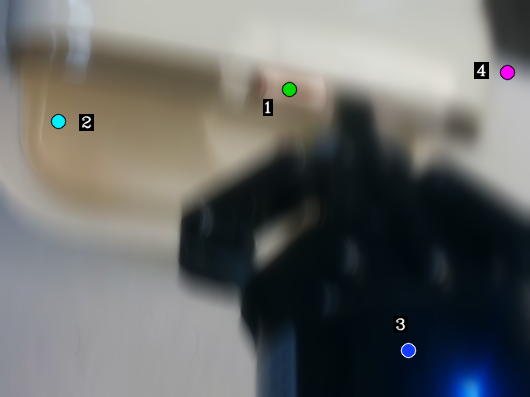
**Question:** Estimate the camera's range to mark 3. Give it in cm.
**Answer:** 11.0

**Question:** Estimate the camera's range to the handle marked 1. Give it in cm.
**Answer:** 33.8

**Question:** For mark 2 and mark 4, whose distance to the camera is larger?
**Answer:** mark 4

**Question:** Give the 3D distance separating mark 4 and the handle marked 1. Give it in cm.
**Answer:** 43.6

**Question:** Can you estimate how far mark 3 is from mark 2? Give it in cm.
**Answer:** 51.3

